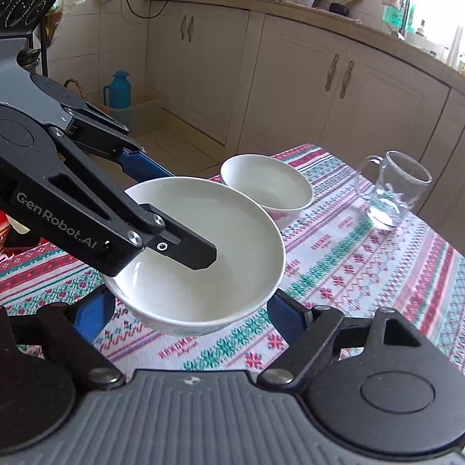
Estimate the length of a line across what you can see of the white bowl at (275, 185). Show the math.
Actual size ≈ 10.5 cm
Edge pixels: (236, 155), (301, 210)
Apparent size = √((301 − 236)² + (210 − 155)²) = 85 px
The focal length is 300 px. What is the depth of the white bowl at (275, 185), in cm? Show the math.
Distance = focal length × actual size ÷ apparent size = 300 × 10.5 ÷ 85 = 37.1 cm
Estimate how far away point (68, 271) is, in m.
0.272
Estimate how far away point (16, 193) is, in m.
0.081
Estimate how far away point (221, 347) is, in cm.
23.2
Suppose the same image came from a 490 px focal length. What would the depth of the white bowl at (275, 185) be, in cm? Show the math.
Distance = focal length × actual size ÷ apparent size = 490 × 10.5 ÷ 85 = 60.5 cm
